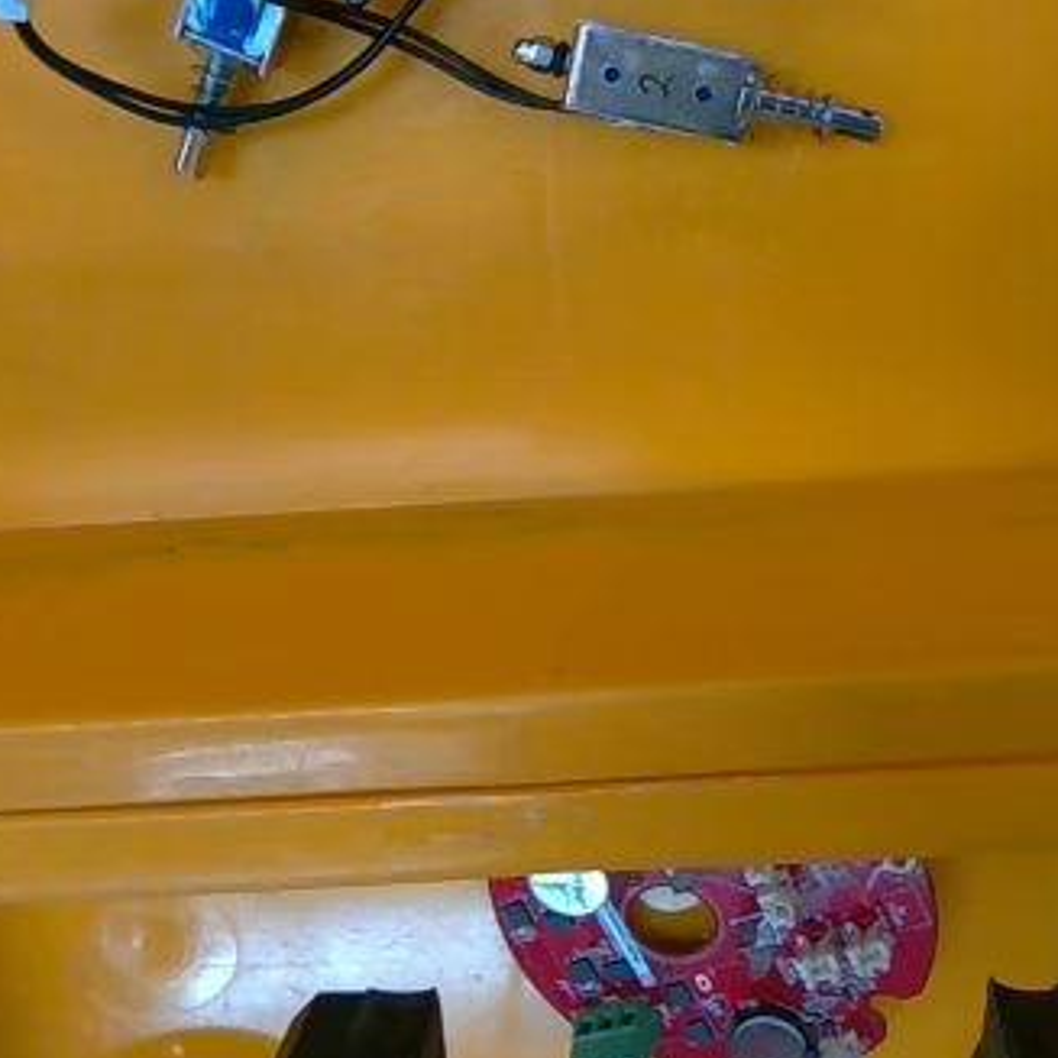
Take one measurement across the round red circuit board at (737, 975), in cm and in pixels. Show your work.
True size ≈ 8.4 cm
Edges: (536, 984), (930, 967)
Size in pixels = √((930 - 536)² + (984 - 967)²) = 394 px
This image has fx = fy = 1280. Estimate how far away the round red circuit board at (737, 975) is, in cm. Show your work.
Depth = focal length · true size / size in pixels = 1280 · 8.4 / 394 = 27.3 cm
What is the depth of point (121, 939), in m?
0.27
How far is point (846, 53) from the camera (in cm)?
21.6
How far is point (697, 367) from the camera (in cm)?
23.3
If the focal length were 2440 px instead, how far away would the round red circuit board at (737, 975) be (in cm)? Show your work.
Depth = focal length · true size / size in pixels = 2440 · 8.4 / 394 = 52.0 cm
